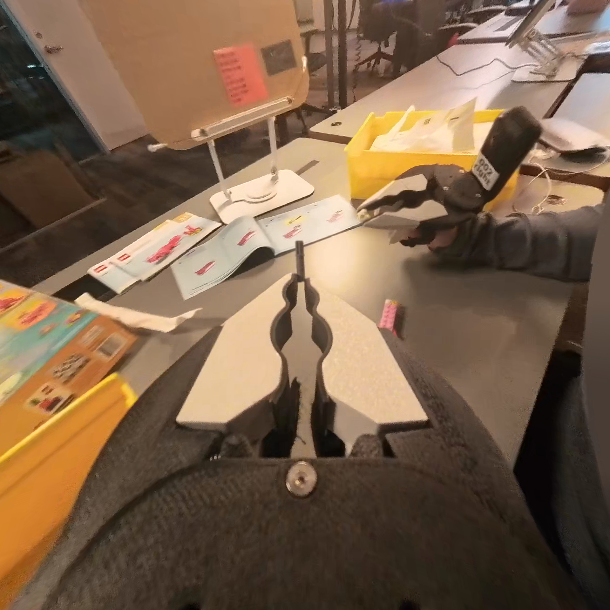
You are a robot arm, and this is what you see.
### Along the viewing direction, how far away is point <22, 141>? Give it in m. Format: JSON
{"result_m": 2.78}

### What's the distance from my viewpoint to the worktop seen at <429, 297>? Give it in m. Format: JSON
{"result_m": 0.37}

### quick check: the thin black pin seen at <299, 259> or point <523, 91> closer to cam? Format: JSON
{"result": "thin black pin seen at <299, 259>"}

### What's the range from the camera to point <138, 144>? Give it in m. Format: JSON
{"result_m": 3.19}

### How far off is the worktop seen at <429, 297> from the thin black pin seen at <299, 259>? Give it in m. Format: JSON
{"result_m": 0.28}

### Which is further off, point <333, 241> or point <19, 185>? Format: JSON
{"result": "point <19, 185>"}

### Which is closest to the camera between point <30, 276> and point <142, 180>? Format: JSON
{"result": "point <30, 276>"}

